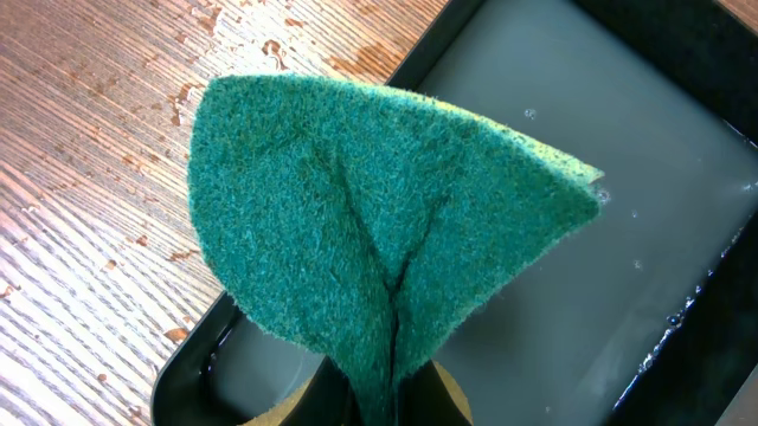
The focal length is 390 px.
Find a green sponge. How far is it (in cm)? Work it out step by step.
Pixel: (377, 202)
Edges: (243, 310), (447, 105)
Span in the image = sqrt((447 - 243)**2 + (310 - 105)**2) = 289 px
Real span ~ 5.3 cm
Depth = focal length * real span / span in the image = 390 * 5.3 / 289 = 7.2 cm
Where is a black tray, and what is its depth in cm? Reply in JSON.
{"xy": [546, 354], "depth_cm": 18.8}
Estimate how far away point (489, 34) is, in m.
0.19
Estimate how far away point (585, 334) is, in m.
0.19
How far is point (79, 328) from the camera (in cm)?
18.1
